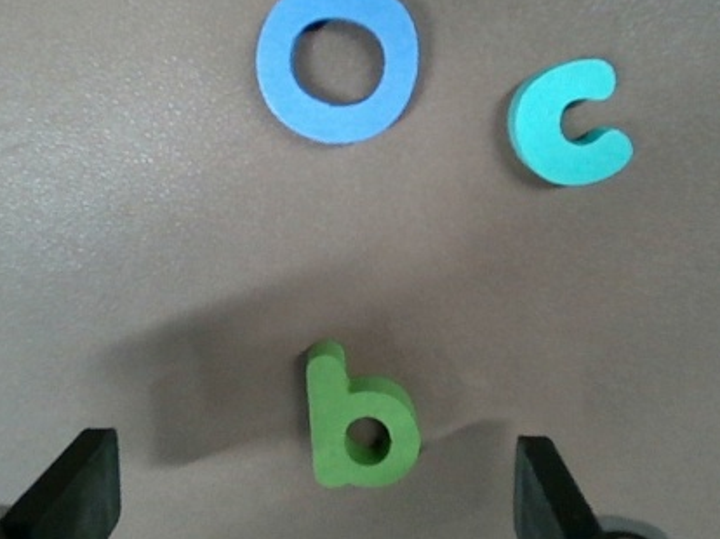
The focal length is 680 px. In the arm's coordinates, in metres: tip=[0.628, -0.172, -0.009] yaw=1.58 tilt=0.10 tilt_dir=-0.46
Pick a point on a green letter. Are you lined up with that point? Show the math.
Green letter: pixel (341, 400)
Where the gripper would land: (317, 467)
Offset right in the image ≈ 0.007 m
Offset up in the image ≈ 0.023 m
Image right, in the arm's axes = (cos(yaw), sin(yaw)) = (cos(1.58), sin(1.58)) = (-0.009, 1.000)
Image up, in the arm's axes = (-sin(yaw), cos(yaw)) = (-1.000, -0.009)
Move = offset right × image right + offset up × image up = 0.007 × (-0.009, 1.000) + 0.023 × (-1.000, -0.009) = (-0.023, 0.007) m
Target = tip + move = (0.628, -0.172) + (-0.023, 0.007) = (0.605, -0.165) m
Length of the move = √((-0.023)² + 0.007²) = 0.024 m
Lined up (within 0.02 m)? 0.024 ≥ 0.02, so no
